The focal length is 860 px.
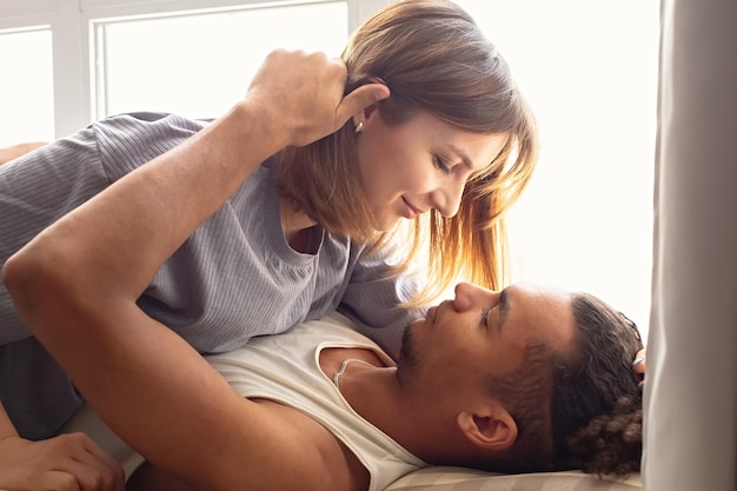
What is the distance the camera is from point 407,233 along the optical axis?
1599 mm

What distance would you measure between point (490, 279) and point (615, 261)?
0.32 m

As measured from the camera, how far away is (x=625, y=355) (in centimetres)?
119

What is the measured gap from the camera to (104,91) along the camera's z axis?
223 centimetres

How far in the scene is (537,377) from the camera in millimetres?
1159

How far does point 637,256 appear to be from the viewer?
171 cm

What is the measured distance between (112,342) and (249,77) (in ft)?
4.20

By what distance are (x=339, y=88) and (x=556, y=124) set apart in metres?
0.65

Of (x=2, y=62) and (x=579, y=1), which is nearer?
(x=579, y=1)

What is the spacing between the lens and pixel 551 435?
3.79 ft

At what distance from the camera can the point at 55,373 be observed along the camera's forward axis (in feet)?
4.13

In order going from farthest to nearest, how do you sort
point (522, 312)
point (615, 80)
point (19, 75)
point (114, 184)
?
point (19, 75) > point (615, 80) > point (522, 312) > point (114, 184)

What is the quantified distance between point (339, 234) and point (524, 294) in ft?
1.08

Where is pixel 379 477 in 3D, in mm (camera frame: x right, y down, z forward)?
(15, 311, 1148)

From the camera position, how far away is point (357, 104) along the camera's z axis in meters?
1.26

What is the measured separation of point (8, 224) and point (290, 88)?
1.38 feet

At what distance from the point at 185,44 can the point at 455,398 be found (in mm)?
1341

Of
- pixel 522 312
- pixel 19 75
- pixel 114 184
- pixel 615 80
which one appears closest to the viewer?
pixel 114 184

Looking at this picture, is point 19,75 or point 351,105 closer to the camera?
point 351,105

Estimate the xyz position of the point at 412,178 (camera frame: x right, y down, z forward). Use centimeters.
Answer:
(7, -10, 129)

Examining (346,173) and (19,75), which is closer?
(346,173)

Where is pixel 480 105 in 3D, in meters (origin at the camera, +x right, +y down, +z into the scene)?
(0.17, -0.21, 1.29)

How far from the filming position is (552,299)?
47.8 inches
